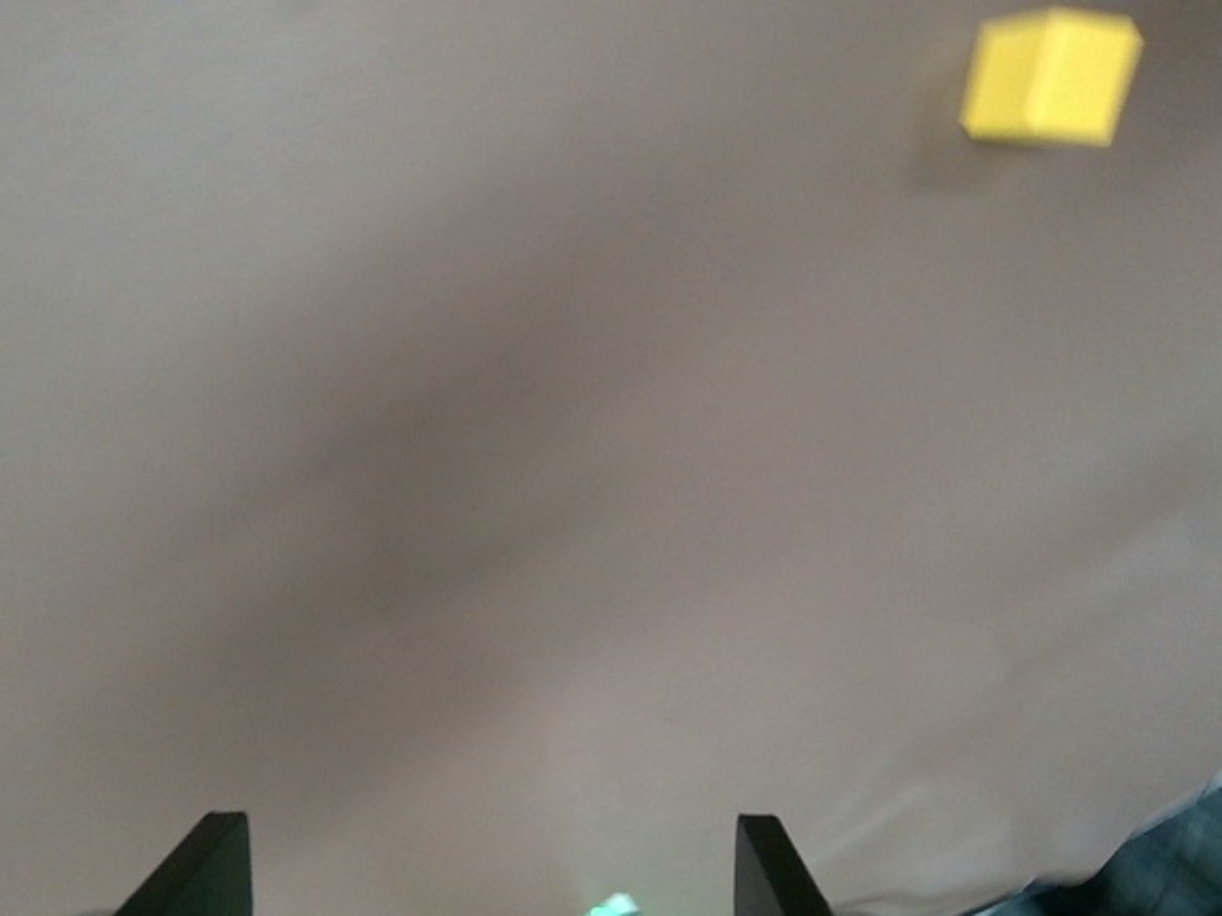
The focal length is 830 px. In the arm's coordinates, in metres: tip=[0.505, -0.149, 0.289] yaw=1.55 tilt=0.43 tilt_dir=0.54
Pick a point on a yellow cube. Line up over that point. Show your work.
Yellow cube: at (1055, 69)
Where the gripper would land: (390, 403)
Error right in the image ≈ 0.320 m
Error up in the image ≈ 0.149 m
Image right, in the arm's axes = (cos(yaw), sin(yaw)) = (cos(1.55), sin(1.55)) = (0.021, 1.000)
Image up, in the arm's axes = (-sin(yaw), cos(yaw)) = (-1.000, 0.021)
Move = error right × image right + error up × image up = 0.320 × (0.021, 1.000) + 0.149 × (-1.000, 0.021) = (-0.142, 0.323) m
New position = tip + move = (0.505, -0.149) + (-0.142, 0.323) = (0.363, 0.174) m
Distance to move = √((-0.142)² + 0.323²) = 0.353 m
Lined up already (within 0.02 m)? 0.353 ≥ 0.02, so no
